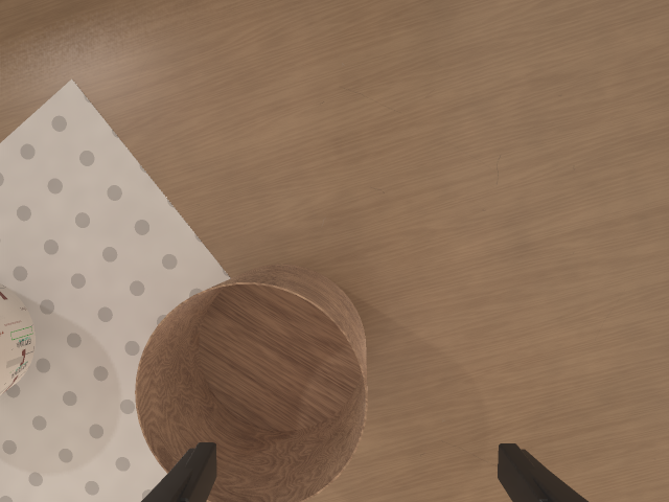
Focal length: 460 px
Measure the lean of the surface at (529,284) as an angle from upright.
Roughly 90 degrees
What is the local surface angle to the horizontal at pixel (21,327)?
Roughly 79 degrees
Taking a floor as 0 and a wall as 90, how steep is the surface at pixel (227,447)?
Roughly 90 degrees
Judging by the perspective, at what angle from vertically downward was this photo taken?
Roughly 5 degrees
